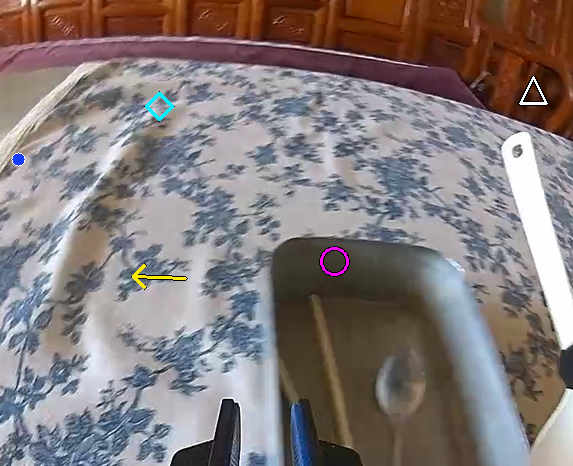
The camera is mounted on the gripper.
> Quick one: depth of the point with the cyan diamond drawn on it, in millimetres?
486 mm
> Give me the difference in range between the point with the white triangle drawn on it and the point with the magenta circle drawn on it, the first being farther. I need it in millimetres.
611 mm
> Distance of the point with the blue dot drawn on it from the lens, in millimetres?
375 mm
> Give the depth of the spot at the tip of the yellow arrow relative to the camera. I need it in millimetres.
278 mm
